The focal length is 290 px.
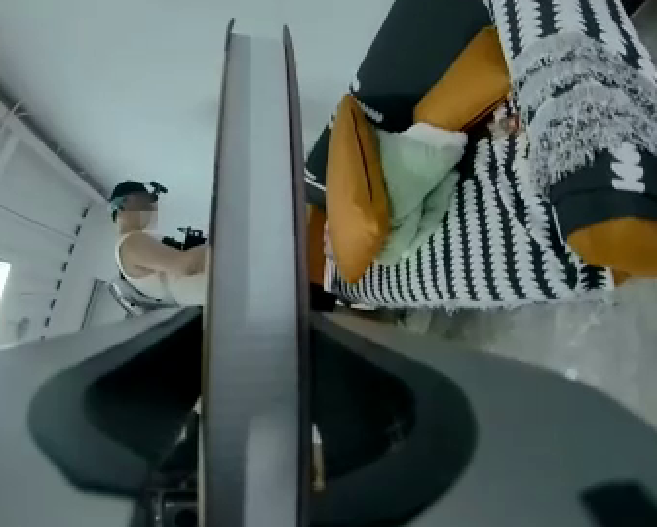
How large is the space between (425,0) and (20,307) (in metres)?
3.820

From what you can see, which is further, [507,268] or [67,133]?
[67,133]

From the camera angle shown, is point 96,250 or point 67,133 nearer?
point 67,133

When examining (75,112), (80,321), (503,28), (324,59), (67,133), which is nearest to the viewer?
(503,28)

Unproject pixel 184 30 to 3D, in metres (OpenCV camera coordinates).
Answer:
(-0.454, -0.754, 0.684)

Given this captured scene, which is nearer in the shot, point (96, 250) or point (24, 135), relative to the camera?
point (24, 135)

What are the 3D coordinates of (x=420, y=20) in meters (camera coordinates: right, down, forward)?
(0.261, -0.564, 0.568)

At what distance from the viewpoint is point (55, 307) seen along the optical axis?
8.994 ft

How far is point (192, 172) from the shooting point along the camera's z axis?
1927 millimetres

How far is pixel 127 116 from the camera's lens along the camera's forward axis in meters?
1.234

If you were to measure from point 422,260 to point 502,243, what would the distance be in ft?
0.933

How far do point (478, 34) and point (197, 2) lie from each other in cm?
78.5

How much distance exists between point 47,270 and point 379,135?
3592 millimetres

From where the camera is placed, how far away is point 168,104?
1.116m

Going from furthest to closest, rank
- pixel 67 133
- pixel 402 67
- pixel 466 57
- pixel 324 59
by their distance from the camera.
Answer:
pixel 67 133
pixel 324 59
pixel 402 67
pixel 466 57

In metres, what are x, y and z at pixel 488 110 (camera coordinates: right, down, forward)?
(0.381, -0.318, 0.595)

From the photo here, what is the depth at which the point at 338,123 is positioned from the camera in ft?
2.944

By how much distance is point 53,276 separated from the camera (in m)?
2.562

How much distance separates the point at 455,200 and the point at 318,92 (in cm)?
63.4

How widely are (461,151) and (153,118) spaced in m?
1.457

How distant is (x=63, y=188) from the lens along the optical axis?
2227 mm

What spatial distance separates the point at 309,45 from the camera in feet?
2.468

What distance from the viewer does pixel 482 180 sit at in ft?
2.155
